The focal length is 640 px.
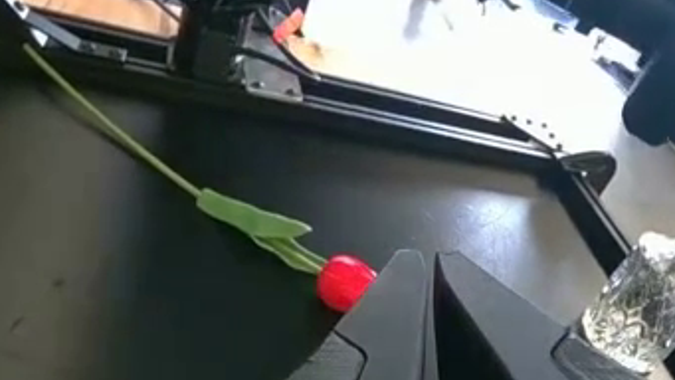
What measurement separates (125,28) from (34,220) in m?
0.238

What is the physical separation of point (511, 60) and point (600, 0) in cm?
321.4

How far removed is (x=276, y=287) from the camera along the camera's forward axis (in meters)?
0.409

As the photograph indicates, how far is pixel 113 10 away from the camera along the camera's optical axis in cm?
61.6

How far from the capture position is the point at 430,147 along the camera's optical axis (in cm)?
61.0

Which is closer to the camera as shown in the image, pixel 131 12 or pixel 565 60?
pixel 131 12

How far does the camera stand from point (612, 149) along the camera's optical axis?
289.6 cm

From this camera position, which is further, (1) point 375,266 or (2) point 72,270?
(1) point 375,266

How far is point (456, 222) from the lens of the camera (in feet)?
1.743

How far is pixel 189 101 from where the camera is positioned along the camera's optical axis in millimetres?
542

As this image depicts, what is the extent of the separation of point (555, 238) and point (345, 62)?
11.58 inches

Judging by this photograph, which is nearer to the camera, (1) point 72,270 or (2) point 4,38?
(1) point 72,270

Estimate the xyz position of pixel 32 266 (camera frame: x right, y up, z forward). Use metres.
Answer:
(-0.166, -0.041, 0.364)

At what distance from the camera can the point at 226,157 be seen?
504 mm

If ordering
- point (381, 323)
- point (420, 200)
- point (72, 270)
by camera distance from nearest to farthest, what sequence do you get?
point (381, 323), point (72, 270), point (420, 200)

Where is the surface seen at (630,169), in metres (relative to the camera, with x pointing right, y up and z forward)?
(1.322, 0.094, 2.815)

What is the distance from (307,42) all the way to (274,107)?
0.567 feet

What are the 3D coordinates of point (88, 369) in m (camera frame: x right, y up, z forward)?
(-0.121, -0.087, 0.325)

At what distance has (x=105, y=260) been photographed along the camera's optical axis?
38.4 cm

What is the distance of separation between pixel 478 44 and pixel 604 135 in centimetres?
85.9

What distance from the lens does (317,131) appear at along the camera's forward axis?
1.891 feet

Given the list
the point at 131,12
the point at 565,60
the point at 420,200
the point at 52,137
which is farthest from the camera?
the point at 565,60
